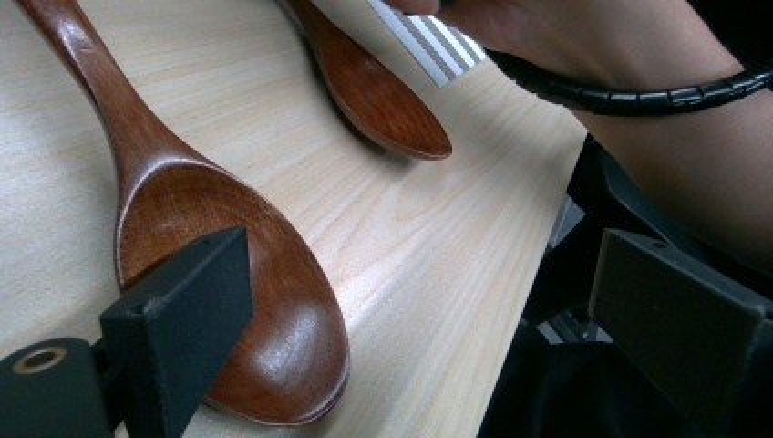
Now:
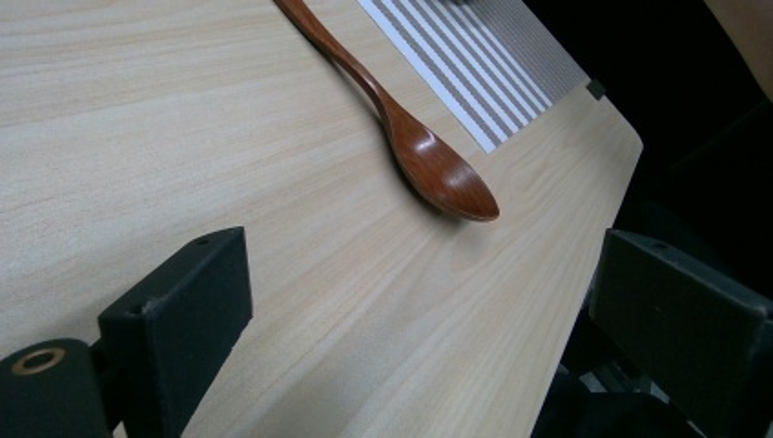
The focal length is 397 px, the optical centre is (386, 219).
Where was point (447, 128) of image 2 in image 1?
[393, 56]
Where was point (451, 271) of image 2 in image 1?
[396, 219]
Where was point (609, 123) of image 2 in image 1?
hidden
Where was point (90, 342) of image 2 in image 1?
on the gripper
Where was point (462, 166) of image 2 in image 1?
[410, 100]
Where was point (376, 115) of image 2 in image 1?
[301, 33]
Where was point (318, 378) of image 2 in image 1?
hidden
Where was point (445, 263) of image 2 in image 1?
[390, 211]
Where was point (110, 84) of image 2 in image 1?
out of view
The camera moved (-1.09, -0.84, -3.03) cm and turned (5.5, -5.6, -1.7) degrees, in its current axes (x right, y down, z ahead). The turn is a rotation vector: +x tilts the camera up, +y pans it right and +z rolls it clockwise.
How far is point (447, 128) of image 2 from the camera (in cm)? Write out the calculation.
Same point in image 1: (393, 56)
Lens distortion: small
Without the rotation = (393, 56) rotated by (-5.5, 5.6, 1.7) degrees = (435, 99)
Parallax in y = 99 − 128 = -29 px
Pixels from centre = 99 − 219 = -120 px
Depth = (focal length × move down − pixels from centre × move ahead) / parallax = (397 × (-0.84) − (-120) × (-3.03)) / (-29) = (-333.48 − 363.6) / (-29) = -697.08 / (-29) = 24.0 cm
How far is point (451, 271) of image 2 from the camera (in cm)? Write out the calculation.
Same point in image 1: (396, 219)
Lens distortion: small
Without the rotation = (396, 219) rotated by (-5.5, 5.6, 1.7) degrees = (435, 258)
Parallax in x = 435 − 451 = -16 px
Pixels from centre = 435 − 386 = 49 px
Depth = (focal length × move right − pixels from centre × move ahead) / parallax = (397 × (-1.09) − 49 × (-3.03)) / (-16) = (-432.73 − (-148.47)) / (-16) = -284.26 / (-16) = 17.8 cm
